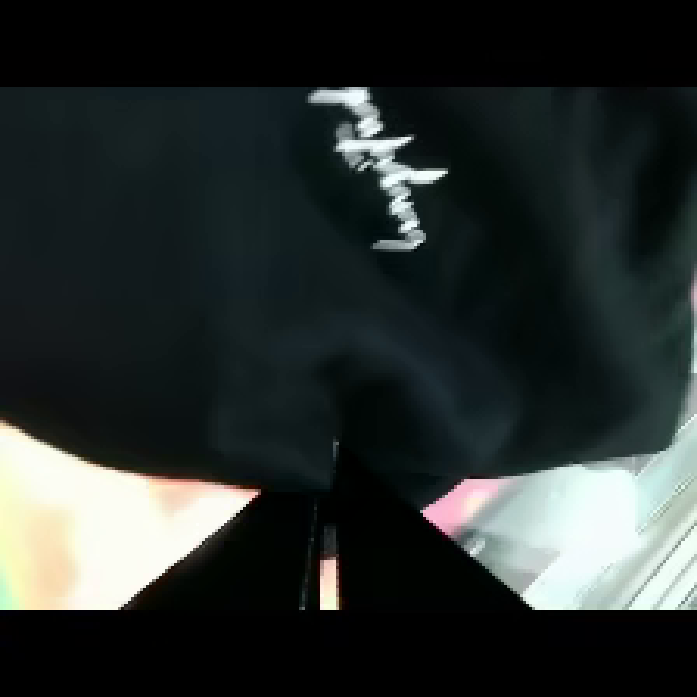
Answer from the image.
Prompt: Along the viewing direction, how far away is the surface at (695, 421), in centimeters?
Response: 39.5 cm, roughly.

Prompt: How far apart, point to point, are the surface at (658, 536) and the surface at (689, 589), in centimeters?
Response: I get 5.2 cm.

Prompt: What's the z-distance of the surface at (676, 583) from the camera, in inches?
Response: That's 16.9 in.

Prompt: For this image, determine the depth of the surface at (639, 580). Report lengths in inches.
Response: I'd say 15.7 in.

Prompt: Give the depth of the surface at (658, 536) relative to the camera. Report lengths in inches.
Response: About 15.8 in.

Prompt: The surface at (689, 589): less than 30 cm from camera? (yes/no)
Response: no

